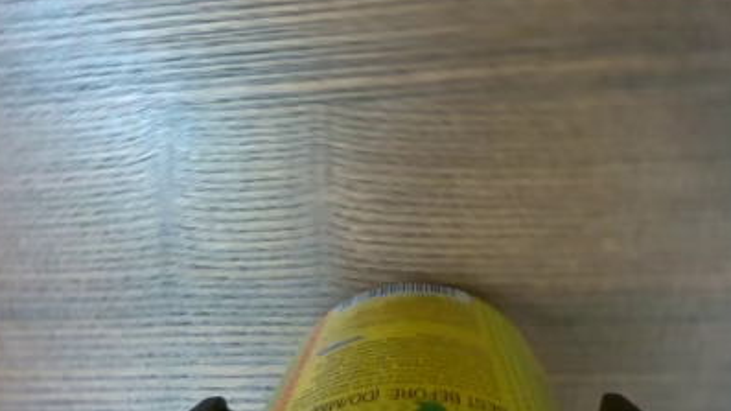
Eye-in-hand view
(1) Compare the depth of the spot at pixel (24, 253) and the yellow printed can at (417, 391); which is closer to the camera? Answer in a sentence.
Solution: When the spot at pixel (24, 253) and the yellow printed can at (417, 391) are compared by distance to the camera, the closer is the yellow printed can at (417, 391).
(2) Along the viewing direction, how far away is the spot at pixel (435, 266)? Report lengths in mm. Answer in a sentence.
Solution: Measured from the camera, the spot at pixel (435, 266) is 134 mm away.
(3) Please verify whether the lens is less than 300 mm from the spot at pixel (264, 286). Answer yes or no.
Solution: yes
